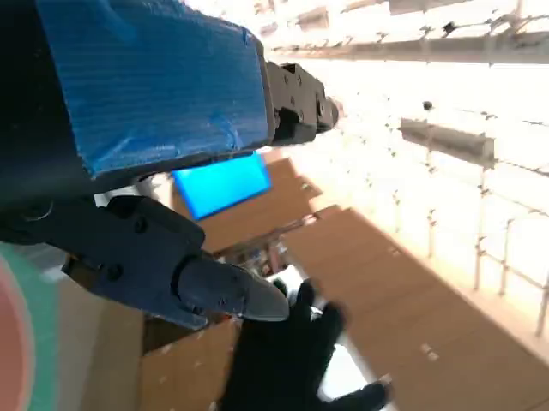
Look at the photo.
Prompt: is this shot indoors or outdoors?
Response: looks like indoors

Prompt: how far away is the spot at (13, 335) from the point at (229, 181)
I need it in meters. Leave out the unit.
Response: 1.04

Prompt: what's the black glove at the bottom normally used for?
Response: It's worn to cover and protect a hand.

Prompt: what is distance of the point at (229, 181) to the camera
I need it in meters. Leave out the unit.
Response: 1.30

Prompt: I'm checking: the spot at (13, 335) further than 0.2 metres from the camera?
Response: yes

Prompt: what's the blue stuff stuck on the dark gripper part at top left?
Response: blue tape

